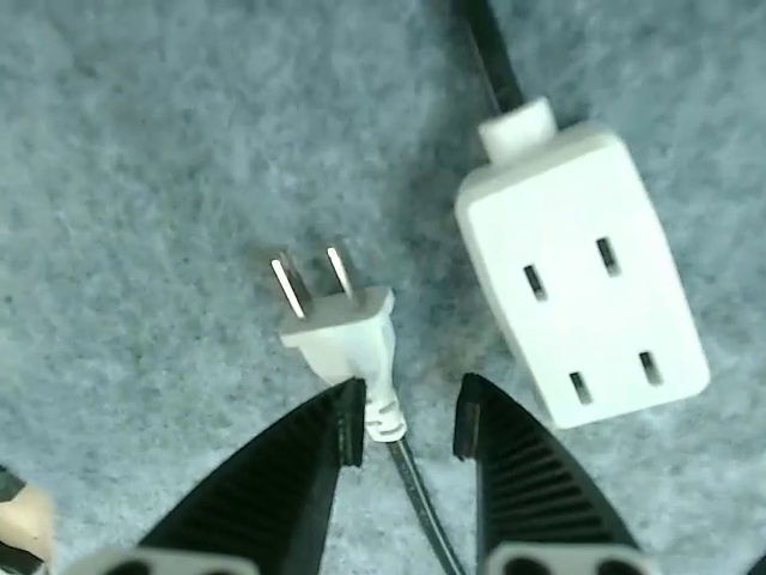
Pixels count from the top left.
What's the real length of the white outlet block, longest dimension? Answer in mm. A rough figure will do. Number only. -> 58
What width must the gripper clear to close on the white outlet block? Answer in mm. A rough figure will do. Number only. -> 30
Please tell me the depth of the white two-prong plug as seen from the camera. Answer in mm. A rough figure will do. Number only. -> 114
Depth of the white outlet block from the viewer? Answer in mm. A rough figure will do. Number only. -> 90
